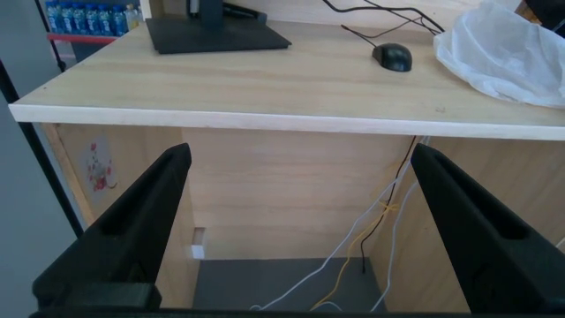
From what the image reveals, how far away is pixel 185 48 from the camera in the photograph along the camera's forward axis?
1.503 ft

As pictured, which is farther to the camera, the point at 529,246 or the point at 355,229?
the point at 355,229

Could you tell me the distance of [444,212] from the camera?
0.360 feet

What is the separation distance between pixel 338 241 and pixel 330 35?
868mm

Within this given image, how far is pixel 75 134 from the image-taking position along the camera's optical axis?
368 millimetres

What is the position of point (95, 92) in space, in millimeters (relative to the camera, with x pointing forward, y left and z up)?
(322, 208, 83)

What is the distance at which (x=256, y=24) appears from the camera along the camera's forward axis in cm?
59.8

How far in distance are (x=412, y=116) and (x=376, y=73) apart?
0.499 feet

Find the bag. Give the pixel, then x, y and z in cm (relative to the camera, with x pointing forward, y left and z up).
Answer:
(507,49), at (40.5, -31.3, 16.5)

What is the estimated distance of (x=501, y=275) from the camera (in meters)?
0.079

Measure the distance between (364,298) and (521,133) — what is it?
1015 millimetres

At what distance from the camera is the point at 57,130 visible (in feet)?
1.111

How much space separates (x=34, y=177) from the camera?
1381mm

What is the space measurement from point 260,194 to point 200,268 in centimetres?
44.4

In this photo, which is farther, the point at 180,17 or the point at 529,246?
the point at 180,17

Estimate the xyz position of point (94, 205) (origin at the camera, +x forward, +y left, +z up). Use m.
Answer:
(0.448, 0.291, -0.060)

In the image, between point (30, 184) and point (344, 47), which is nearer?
point (344, 47)

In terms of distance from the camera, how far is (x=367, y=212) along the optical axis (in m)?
1.133
